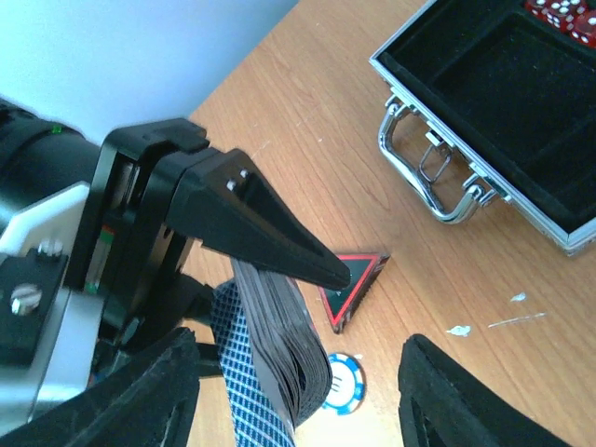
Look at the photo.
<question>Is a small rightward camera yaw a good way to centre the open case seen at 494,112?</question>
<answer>yes</answer>
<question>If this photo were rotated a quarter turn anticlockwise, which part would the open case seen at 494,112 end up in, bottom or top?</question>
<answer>top</answer>
